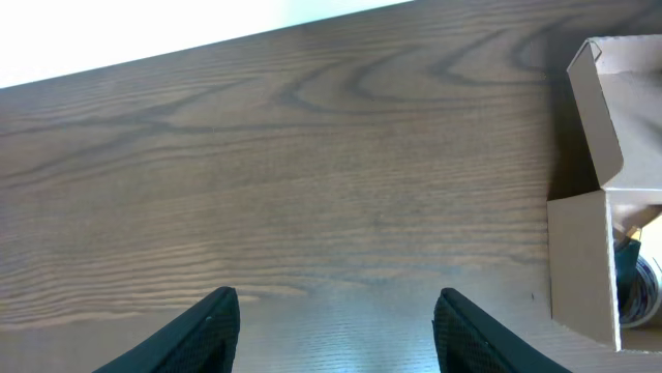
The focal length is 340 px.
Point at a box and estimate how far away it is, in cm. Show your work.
Position in the image: (614, 70)
Edge pixels: (605, 37), (605, 343)
Span in the image = 343 - 37 = 306 px
True span: about 27.2 cm
Depth = focal length * true span / span in the image = 340 * 27.2 / 306 = 30.2 cm
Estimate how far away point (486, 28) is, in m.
0.423
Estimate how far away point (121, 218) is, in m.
0.452
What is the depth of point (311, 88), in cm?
44.2
